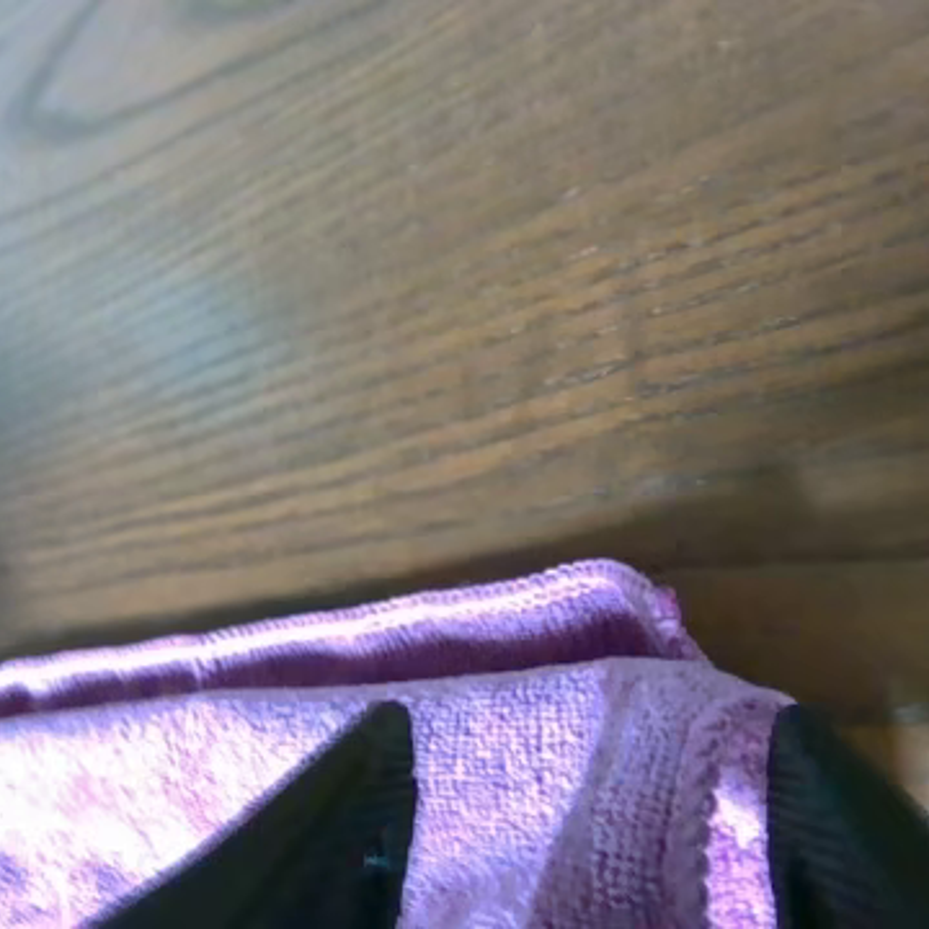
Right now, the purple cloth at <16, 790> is 0.180 meters from the gripper tips.
